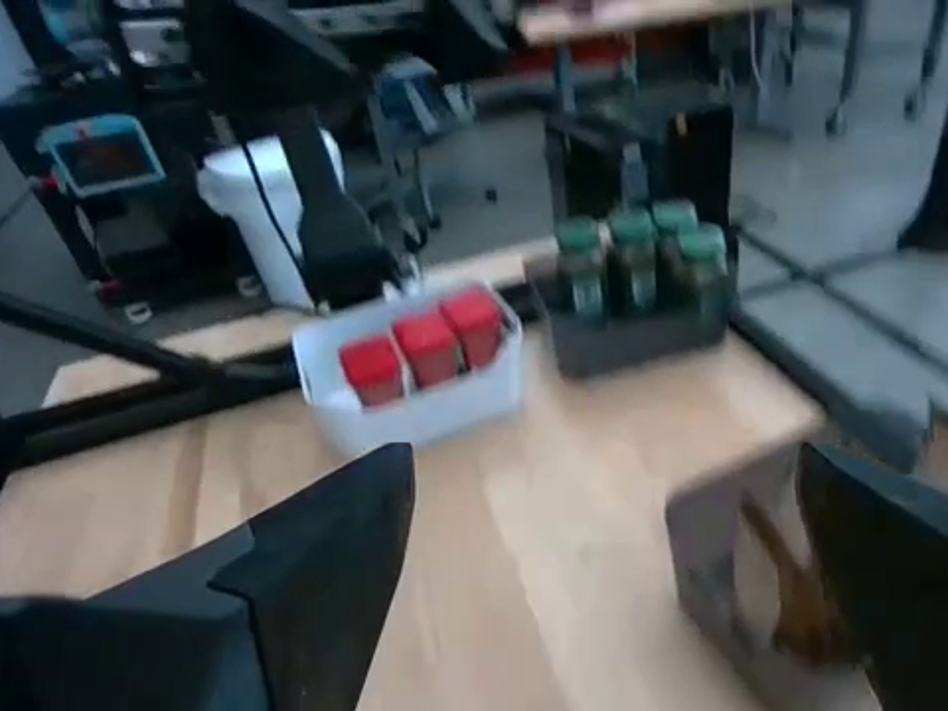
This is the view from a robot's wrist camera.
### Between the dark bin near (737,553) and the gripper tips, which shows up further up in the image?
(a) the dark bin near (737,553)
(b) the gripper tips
b

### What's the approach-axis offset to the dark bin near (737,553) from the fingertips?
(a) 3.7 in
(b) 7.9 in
b

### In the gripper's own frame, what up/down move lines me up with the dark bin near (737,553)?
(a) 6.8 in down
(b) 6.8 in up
a

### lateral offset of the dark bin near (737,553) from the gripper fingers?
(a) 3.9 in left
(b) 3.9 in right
b

